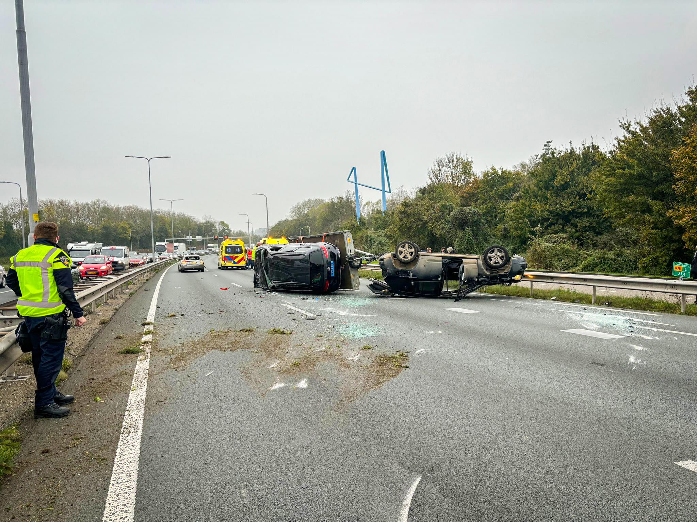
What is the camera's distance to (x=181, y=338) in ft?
27.8

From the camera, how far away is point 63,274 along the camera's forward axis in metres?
4.88

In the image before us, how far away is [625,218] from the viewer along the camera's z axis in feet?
86.9

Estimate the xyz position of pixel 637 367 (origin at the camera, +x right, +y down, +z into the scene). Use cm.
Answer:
(358, 132, 595)

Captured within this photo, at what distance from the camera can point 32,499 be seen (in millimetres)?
3098

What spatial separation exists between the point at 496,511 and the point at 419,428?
1322 millimetres

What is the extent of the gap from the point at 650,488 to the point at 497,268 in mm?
10234

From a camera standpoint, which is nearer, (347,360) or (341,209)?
(347,360)

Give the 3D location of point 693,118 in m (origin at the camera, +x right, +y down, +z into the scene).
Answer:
(17.46, -7.23, 24.36)

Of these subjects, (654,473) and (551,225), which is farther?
(551,225)

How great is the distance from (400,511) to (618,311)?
10.1m

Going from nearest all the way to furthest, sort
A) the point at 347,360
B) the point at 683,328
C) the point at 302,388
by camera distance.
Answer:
the point at 302,388, the point at 347,360, the point at 683,328

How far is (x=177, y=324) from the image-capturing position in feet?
33.3

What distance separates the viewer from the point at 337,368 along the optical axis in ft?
20.2

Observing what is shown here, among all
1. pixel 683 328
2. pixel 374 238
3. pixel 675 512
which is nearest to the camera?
pixel 675 512

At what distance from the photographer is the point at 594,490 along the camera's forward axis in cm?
307

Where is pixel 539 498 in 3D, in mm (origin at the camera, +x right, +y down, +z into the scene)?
(1190, 1482, 2996)

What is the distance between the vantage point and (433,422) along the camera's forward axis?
4.28m

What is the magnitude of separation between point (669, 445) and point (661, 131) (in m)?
27.5

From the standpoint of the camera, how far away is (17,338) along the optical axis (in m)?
4.86

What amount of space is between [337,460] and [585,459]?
181 cm

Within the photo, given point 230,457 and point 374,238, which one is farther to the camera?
point 374,238

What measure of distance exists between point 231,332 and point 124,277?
10.8 meters
